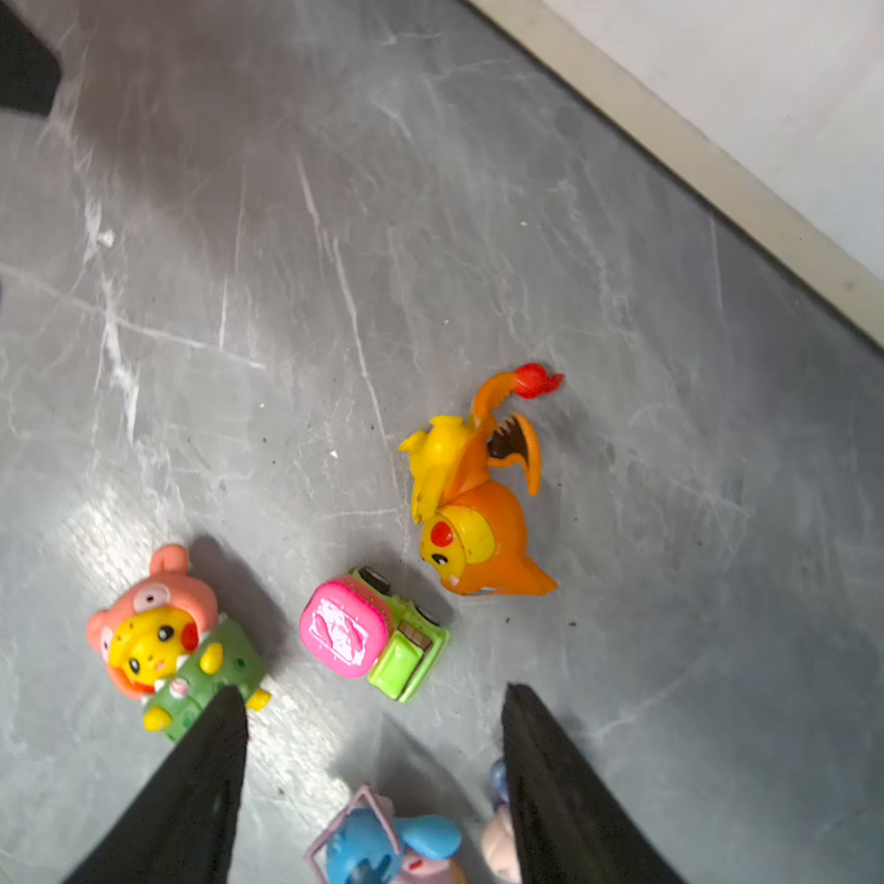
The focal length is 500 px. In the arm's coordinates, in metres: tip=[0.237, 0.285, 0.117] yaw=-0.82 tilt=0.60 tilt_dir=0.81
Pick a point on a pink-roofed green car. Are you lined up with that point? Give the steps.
Pink-roofed green car: pixel (373, 631)
Where the gripper would land, going straight down: (388, 623)
Offset right in the image ≈ -0.005 m
Offset up in the image ≈ -0.002 m
Image right, in the arm's axes = (cos(yaw), sin(yaw)) = (cos(-0.82), sin(-0.82)) = (0.682, -0.731)
Image up, in the arm's axes = (-sin(yaw), cos(yaw)) = (0.731, 0.682)
Move = offset right × image right + offset up × image up = -0.005 × (0.682, -0.731) + (-0.002) × (0.731, 0.682) = (-0.005, 0.002) m
New position = tip + move = (0.237, 0.285) + (-0.005, 0.002) = (0.232, 0.287) m
Distance to move = √((-0.005)² + 0.002²) = 0.005 m
Lined up (within 0.02 m)? 0.005 < 0.02, so yes
